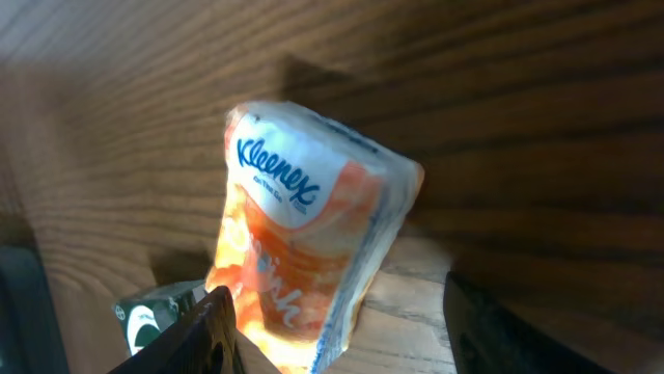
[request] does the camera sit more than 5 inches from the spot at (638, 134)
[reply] No
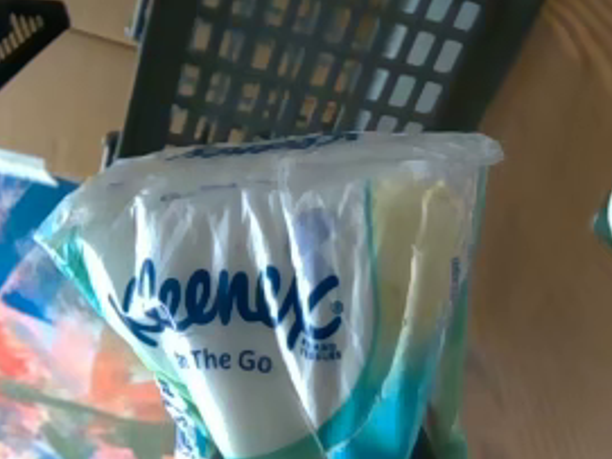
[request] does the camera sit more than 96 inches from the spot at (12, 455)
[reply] No
